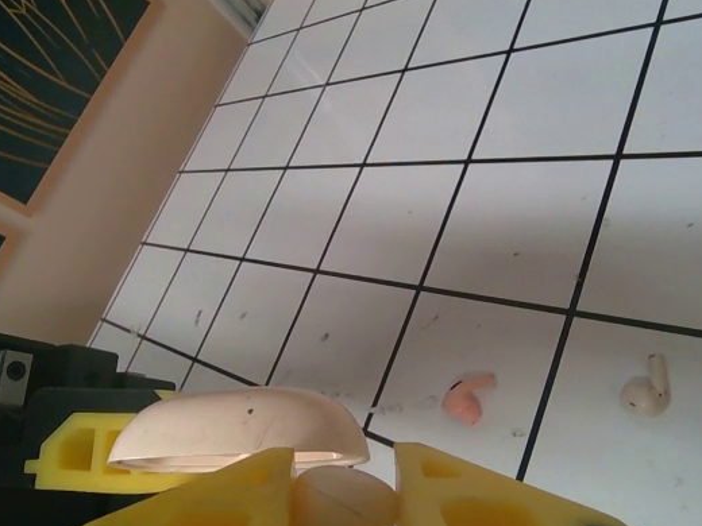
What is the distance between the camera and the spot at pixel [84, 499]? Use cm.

Looks like 14.2 cm.

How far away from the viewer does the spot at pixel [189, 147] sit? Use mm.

About 677 mm.

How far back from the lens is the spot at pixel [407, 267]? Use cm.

Depth: 37.1 cm.

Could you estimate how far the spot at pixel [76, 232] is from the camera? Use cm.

The spot at pixel [76, 232] sits about 64.6 cm away.

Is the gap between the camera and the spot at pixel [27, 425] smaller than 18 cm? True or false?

true

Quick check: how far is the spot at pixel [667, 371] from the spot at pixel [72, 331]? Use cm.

Roughly 63.6 cm in a straight line.

